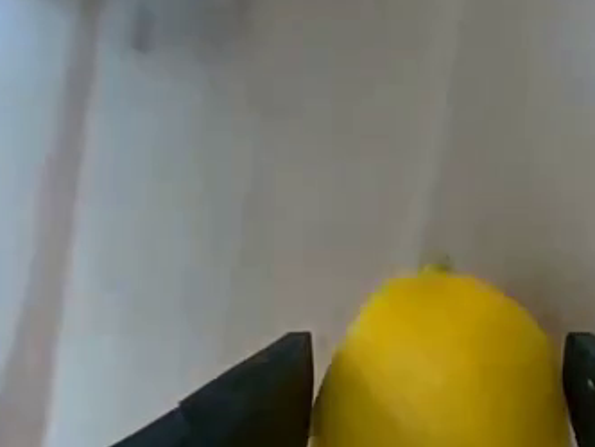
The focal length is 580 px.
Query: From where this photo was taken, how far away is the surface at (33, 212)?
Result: 16.3 cm
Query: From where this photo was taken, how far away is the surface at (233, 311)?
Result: 14.5 cm
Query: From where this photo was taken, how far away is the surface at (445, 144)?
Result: 12.9 cm
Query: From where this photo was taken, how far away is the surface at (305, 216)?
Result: 13.9 cm
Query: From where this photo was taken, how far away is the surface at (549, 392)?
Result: 9.5 cm
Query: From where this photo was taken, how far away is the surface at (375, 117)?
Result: 13.4 cm
